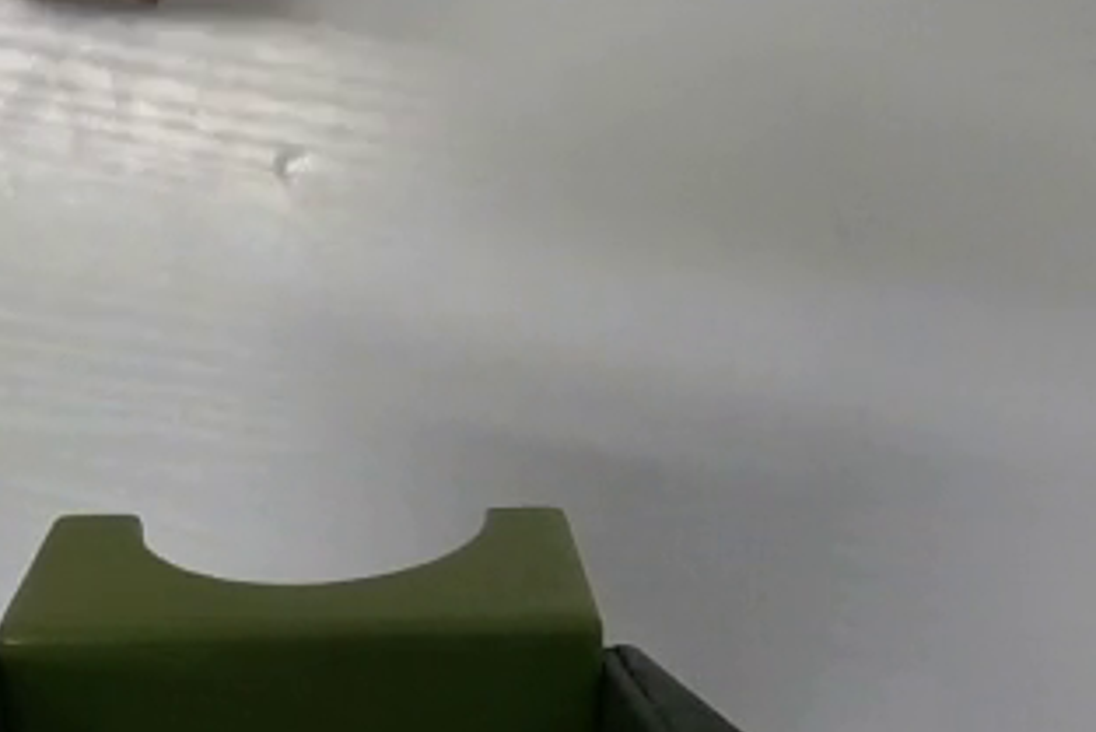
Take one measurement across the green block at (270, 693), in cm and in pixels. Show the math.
True size ≈ 5.7 cm
Opposite edges: (13, 699), (597, 686)
Apparent size = √((597 − 13)² + (699 − 686)²) = 584 px
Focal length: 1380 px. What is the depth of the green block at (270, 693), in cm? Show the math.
Distance from the camera = focal length × true size / apparent size = 1380 × 5.7 / 584 = 13.5 cm
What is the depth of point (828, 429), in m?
0.27
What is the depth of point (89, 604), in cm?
13.8
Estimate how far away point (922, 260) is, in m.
0.26
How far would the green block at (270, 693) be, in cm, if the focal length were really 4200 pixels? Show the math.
Distance from the camera = focal length × true size / apparent size = 4200 × 5.7 / 584 = 41.0 cm
